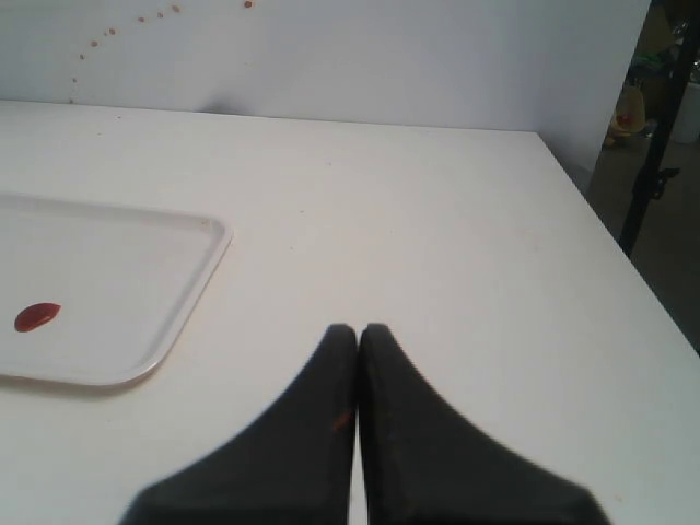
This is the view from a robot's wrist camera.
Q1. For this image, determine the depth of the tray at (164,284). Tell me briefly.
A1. The tray at (164,284) appears at a camera distance of 40.1 centimeters.

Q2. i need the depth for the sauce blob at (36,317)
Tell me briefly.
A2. The range from the camera to the sauce blob at (36,317) is 36.3 centimeters.

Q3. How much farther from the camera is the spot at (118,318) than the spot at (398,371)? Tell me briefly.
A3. In this image, the spot at (118,318) is behind the spot at (398,371) by roughly 27.5 centimeters.

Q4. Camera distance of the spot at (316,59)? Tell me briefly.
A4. Looking through the camera, the spot at (316,59) is about 66.0 centimeters away.

